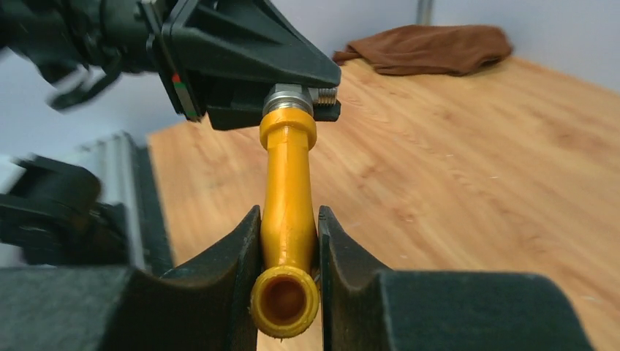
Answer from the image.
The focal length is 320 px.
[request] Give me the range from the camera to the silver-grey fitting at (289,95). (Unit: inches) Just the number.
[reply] 6.0
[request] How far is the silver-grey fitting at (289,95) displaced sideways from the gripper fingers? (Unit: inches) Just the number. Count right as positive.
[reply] -0.1
